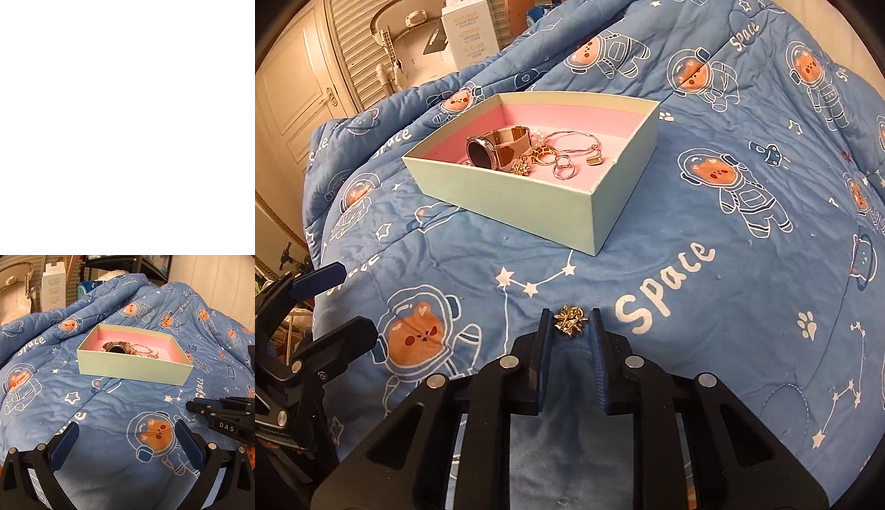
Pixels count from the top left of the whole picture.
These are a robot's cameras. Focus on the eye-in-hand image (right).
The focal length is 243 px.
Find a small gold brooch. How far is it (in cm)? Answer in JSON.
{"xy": [570, 321], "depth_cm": 12.0}
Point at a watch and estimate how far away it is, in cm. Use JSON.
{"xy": [488, 151], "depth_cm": 18.6}
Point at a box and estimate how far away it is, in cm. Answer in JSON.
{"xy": [530, 204], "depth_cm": 13.4}
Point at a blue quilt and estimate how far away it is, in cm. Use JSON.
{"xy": [688, 220], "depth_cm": 15.1}
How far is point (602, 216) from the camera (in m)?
0.129
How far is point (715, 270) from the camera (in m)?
0.126
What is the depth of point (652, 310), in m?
0.119
